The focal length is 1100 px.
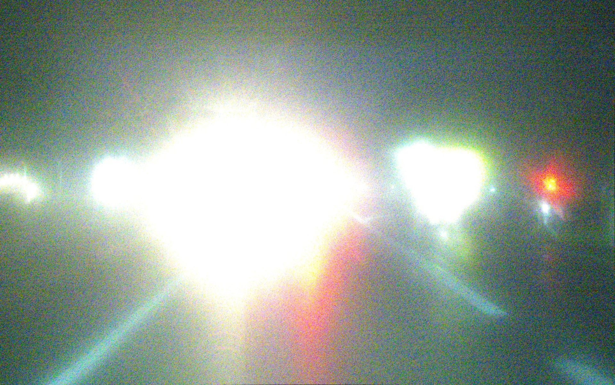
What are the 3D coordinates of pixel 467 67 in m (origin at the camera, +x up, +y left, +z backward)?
(6.28, -8.47, -57.29)

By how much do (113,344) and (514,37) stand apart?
19.8 metres

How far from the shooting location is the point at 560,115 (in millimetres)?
56816

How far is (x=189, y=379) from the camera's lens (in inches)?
318

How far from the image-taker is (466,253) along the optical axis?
57607 millimetres

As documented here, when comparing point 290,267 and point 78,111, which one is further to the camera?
point 78,111

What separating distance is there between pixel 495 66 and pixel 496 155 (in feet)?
15.1

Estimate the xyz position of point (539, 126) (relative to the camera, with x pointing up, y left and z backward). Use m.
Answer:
(3.18, -12.10, -56.82)

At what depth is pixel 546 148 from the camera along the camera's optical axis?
56.9 meters

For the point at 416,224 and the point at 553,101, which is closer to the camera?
the point at 416,224

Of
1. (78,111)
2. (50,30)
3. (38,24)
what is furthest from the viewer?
(78,111)

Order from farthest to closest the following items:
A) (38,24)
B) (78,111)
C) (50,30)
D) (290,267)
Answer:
(78,111), (50,30), (38,24), (290,267)

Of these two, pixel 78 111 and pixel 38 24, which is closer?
pixel 38 24

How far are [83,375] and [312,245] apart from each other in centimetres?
1633

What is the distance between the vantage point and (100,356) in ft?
29.5

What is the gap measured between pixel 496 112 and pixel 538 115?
2.18 meters

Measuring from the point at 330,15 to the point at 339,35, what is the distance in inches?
105

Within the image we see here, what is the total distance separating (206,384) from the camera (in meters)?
7.88

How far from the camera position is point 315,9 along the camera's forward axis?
78.1 ft

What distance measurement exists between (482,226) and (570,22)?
28474 mm

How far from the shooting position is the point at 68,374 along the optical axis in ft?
27.2

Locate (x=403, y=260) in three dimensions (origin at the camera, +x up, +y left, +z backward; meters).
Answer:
(-3.73, -5.17, -57.85)

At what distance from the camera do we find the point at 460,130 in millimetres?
57575
